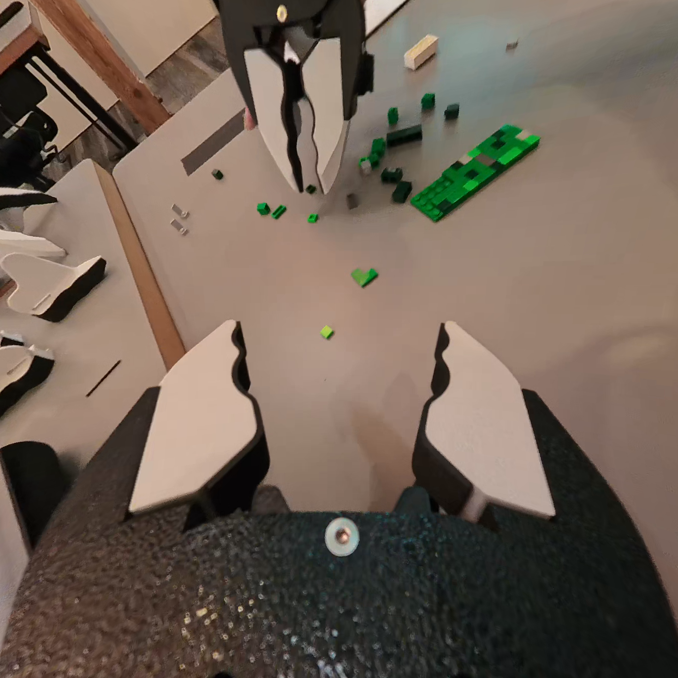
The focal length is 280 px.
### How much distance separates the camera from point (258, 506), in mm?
Approximately 57 mm.

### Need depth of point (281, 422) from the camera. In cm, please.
Approximately 20.3 cm.

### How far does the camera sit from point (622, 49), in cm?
Approximately 22.7 cm.

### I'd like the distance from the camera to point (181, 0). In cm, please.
Approximately 250.5 cm.

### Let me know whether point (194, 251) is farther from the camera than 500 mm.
No.

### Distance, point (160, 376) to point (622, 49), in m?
Approximately 0.445 m.

